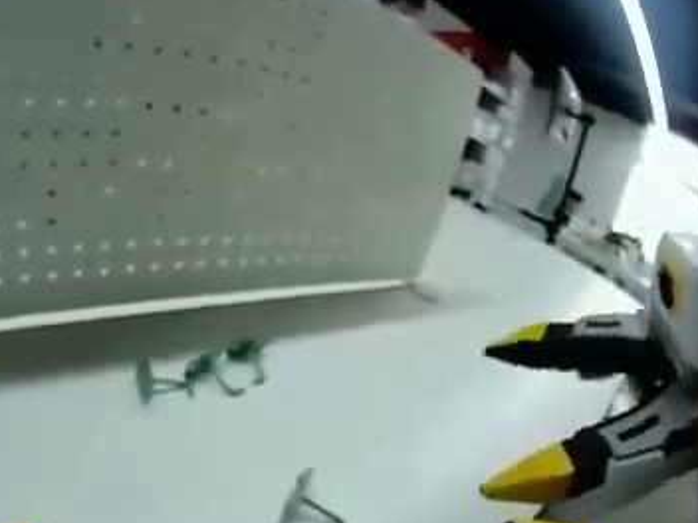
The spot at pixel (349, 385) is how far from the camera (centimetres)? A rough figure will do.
About 39 centimetres.
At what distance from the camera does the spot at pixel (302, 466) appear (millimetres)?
Looks like 274 millimetres.
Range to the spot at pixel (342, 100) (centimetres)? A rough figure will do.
The camera is 45 centimetres from the spot at pixel (342, 100).
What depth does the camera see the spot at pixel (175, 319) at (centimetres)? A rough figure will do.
It's about 39 centimetres away.
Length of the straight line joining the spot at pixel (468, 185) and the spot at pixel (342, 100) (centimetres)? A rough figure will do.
Roughly 421 centimetres.
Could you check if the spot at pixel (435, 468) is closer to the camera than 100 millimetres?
No
